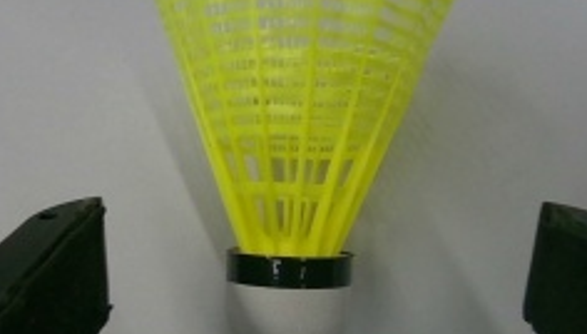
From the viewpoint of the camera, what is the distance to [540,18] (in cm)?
14.9

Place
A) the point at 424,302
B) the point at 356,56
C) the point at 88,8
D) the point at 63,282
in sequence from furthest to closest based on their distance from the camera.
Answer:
1. the point at 88,8
2. the point at 424,302
3. the point at 356,56
4. the point at 63,282

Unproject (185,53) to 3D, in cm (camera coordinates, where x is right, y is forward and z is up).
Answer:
(-2.1, 10.4, 2.2)

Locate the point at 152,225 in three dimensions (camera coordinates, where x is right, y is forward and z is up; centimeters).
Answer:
(-3.6, 13.7, -1.5)

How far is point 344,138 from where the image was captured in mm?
100

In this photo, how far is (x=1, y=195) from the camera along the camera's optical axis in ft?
0.48

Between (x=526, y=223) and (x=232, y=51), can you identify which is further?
(x=526, y=223)

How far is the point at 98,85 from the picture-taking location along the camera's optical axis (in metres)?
0.15

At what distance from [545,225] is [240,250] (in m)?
0.06

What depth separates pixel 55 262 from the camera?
0.07 metres

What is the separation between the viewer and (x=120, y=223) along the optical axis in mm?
138

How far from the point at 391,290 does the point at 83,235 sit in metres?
0.07

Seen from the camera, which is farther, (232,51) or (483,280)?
(483,280)

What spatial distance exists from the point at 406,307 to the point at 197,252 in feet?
0.17

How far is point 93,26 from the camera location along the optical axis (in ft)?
0.54

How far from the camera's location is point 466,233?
129 millimetres

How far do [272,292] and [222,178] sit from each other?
2.5 centimetres

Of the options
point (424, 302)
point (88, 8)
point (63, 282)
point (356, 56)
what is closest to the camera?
point (63, 282)

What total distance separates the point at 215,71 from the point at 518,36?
0.09 m

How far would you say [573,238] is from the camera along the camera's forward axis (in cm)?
8.2

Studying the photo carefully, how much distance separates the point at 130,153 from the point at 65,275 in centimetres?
7.4

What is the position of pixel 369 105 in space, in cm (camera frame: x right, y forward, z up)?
(1.4, 10.1, 1.1)

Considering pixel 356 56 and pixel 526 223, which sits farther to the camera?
pixel 526 223
